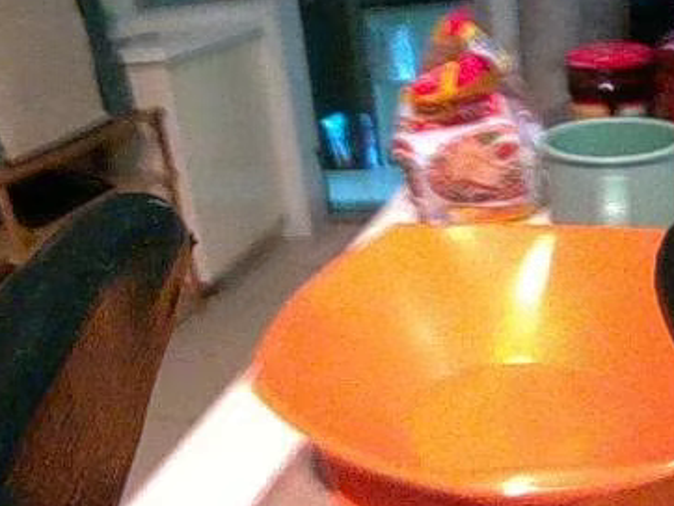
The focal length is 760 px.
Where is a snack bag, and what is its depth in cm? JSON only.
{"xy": [464, 147], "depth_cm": 51.6}
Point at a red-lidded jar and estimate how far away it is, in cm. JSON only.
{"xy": [613, 73], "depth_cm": 52.5}
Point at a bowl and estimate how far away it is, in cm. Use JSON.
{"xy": [485, 361], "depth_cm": 33.4}
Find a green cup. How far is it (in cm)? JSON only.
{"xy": [613, 170], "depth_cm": 39.4}
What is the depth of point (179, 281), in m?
0.100
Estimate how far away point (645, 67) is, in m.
0.520
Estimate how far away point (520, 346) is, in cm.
33.3
